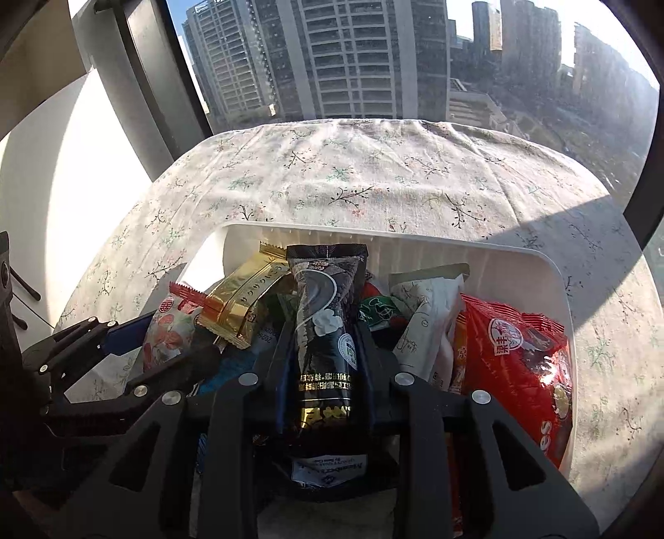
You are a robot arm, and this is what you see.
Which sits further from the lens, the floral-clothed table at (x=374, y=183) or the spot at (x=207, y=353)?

floral-clothed table at (x=374, y=183)

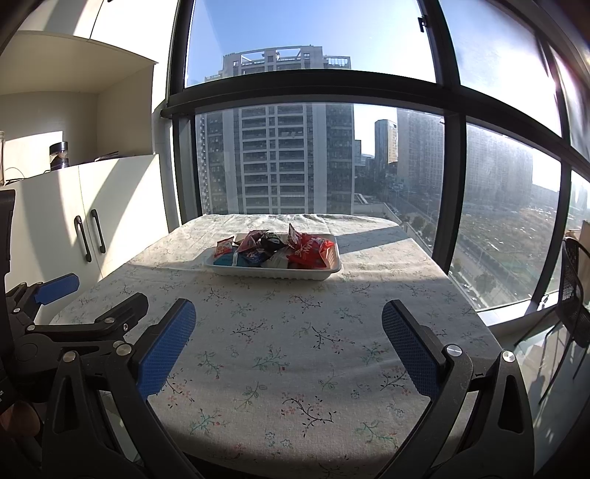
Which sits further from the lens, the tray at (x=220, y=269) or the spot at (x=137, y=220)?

spot at (x=137, y=220)

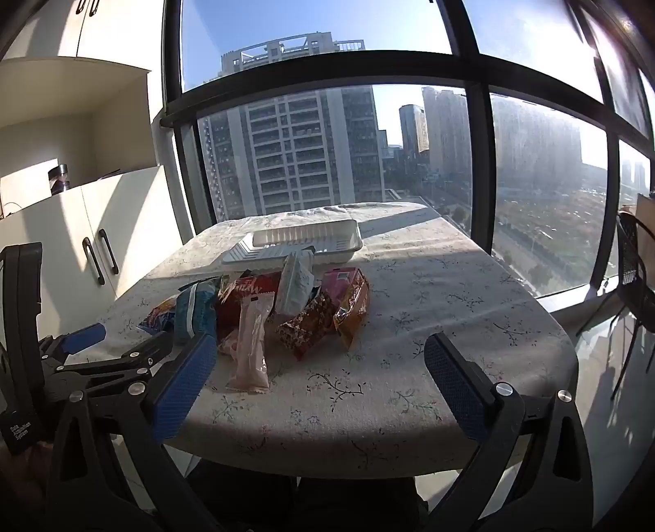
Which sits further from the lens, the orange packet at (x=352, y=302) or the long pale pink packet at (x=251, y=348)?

orange packet

